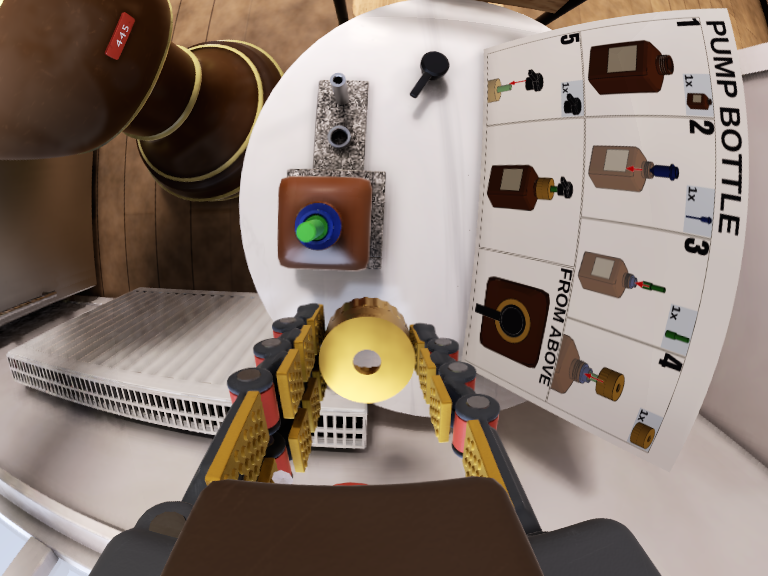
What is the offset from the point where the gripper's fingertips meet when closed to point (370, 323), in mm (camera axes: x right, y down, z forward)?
(2, -18, -9)

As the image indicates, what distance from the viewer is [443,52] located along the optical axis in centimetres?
35.9

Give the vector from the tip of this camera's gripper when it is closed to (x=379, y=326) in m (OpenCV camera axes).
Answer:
(0.006, -0.016, -0.008)

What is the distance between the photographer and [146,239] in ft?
3.552

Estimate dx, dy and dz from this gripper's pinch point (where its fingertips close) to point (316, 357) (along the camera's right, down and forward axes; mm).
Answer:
(-27, 2, 7)

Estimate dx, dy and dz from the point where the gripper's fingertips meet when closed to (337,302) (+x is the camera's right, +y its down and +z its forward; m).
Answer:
(-0.050, -0.015, 0.265)

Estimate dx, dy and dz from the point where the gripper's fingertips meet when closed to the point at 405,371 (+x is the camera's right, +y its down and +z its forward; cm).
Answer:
(1.8, 0.7, -0.2)

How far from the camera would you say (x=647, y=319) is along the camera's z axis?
0.793 feet

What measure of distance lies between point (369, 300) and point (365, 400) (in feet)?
0.171

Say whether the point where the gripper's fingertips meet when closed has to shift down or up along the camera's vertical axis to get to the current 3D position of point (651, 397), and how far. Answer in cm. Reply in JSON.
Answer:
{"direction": "down", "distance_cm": 6.6}

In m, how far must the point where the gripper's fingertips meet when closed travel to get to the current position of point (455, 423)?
0.068

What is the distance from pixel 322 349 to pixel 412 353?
4.2 cm

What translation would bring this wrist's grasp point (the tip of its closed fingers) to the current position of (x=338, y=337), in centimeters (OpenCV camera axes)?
(-1.3, -1.1, -0.8)

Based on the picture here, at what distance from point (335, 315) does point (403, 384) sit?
0.050m

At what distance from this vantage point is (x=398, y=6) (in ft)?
1.116

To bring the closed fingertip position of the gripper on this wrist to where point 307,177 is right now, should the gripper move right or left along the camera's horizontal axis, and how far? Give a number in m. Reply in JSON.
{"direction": "left", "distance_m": 0.055}

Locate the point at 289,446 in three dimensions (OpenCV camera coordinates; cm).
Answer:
(-3.6, 6.1, 11.9)

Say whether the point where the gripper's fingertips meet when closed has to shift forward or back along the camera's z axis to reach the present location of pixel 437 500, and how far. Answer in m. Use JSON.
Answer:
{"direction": "back", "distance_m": 0.138}

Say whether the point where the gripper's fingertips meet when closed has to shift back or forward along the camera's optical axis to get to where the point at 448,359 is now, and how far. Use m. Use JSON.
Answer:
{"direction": "back", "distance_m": 0.023}

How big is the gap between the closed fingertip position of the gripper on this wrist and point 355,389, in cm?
1.7
